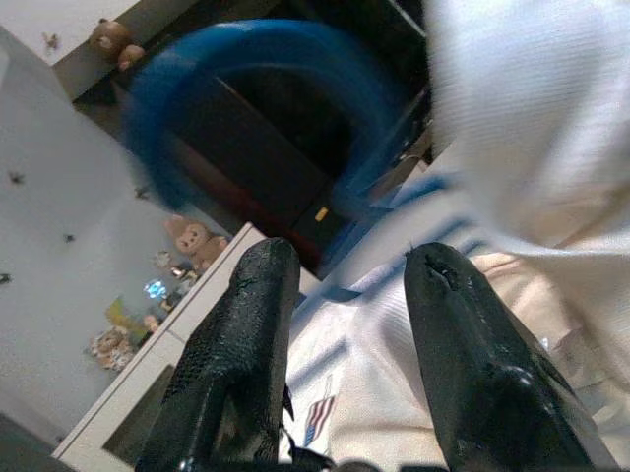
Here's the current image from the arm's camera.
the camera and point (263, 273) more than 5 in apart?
no
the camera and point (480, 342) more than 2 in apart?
yes
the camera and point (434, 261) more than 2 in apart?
yes
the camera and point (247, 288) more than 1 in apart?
yes
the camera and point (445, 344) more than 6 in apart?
no
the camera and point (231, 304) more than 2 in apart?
yes
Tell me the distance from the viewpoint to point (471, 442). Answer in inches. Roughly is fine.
3
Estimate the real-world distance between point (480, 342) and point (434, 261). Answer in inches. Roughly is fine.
1
